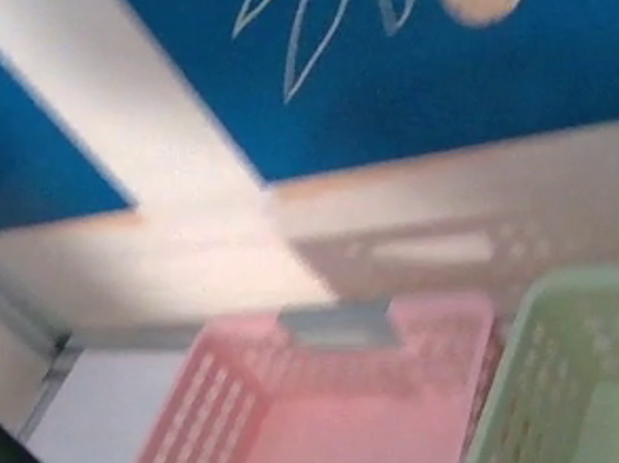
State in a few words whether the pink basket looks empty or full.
It looks empty

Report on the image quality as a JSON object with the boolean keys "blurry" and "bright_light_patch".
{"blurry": true, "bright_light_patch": true}

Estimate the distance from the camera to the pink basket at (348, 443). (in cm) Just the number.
51.4

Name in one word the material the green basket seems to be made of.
Plastic

